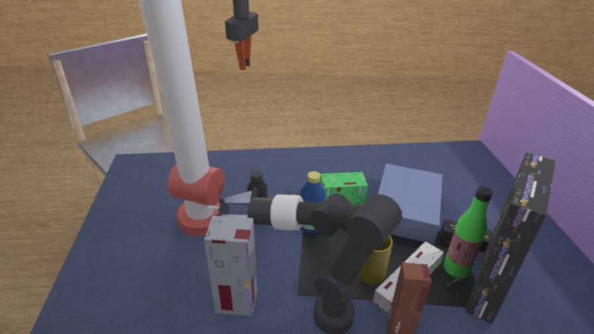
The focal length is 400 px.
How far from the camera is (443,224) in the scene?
102.0 cm

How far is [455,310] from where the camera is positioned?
2.816 feet

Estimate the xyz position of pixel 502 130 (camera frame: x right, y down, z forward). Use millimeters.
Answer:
(667, -117, 1310)

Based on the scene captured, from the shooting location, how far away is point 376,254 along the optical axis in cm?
85.5

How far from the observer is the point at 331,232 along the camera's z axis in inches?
31.86

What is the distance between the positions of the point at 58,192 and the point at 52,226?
11.35 inches

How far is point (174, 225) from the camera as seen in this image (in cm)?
105.3

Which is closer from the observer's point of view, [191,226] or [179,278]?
[179,278]

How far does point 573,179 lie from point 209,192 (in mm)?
911

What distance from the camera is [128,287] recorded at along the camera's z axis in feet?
2.917

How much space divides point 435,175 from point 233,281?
0.664 meters

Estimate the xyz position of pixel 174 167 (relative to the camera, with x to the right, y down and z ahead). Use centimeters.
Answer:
(-29.5, 0.2, 97.7)

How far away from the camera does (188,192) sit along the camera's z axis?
0.961 metres

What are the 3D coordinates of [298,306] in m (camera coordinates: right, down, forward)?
(0.004, 0.296, 0.859)

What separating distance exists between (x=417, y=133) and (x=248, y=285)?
2297 mm

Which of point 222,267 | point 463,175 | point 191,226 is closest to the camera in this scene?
point 222,267

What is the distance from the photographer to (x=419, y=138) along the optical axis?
277.0 centimetres

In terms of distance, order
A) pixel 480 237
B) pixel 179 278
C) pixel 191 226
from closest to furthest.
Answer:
pixel 480 237 → pixel 179 278 → pixel 191 226

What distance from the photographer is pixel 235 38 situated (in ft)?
3.374

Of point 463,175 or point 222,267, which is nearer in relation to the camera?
point 222,267

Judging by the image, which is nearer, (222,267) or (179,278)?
(222,267)

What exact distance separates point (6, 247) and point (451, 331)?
6.481 feet

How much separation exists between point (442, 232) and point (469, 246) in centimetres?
13.4
